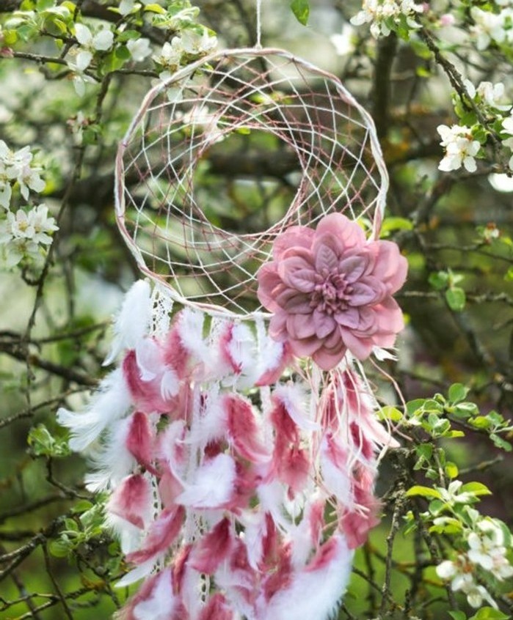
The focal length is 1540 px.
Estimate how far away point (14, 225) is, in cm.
123.0
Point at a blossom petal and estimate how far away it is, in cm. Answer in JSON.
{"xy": [297, 274], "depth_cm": 107.7}
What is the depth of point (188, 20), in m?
1.214
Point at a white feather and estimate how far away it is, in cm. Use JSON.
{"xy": [131, 319], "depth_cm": 112.3}
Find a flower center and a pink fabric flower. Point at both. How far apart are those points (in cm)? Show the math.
Flower center: at (331, 293), depth ≈ 107.1 cm
Pink fabric flower: at (332, 291), depth ≈ 107.2 cm
Offset across the image ≈ 0.2 cm
Depth offset = 107.2 - 107.1 = 0.1 cm
Distance = √(offset across the image² + depth offset²) = √(0.2² + 0.1²) = 0.2 cm
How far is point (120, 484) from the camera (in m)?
1.122
